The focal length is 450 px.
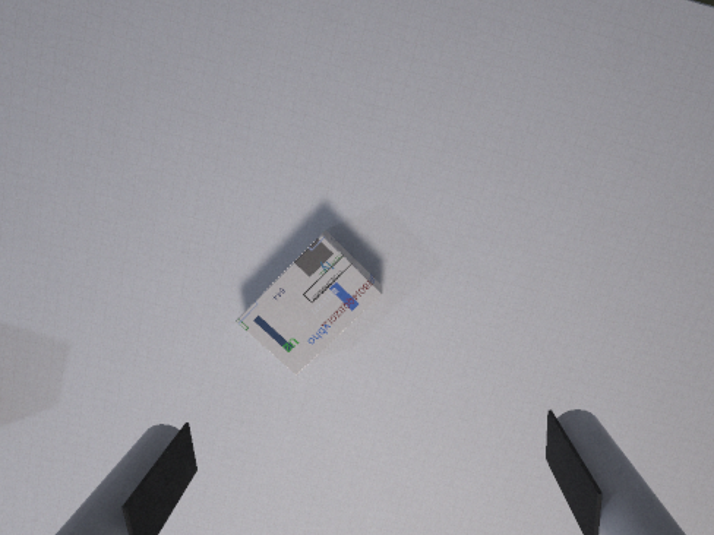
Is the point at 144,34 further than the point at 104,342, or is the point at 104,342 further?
the point at 104,342

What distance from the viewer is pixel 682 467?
0.357m

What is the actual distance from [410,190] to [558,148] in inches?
4.25

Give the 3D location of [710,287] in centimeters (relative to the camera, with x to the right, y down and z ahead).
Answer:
(26.7, 1.5, 32.4)

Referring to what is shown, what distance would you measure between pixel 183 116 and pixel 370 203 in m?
0.142

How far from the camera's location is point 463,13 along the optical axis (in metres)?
0.294

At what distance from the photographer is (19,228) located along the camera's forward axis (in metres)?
0.342

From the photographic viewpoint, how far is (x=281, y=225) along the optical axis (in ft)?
1.087

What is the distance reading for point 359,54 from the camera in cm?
30.4

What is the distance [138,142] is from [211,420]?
218mm

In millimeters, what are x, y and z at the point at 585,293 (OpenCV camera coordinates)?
(174, 19, 330)

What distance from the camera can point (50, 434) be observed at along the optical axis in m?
0.378

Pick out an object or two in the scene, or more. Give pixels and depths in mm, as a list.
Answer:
- box [310,303]: 320 mm

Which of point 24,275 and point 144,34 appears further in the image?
point 24,275

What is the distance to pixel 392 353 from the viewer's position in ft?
1.142

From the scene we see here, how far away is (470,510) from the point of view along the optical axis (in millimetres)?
375

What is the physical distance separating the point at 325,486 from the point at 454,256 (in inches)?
8.64
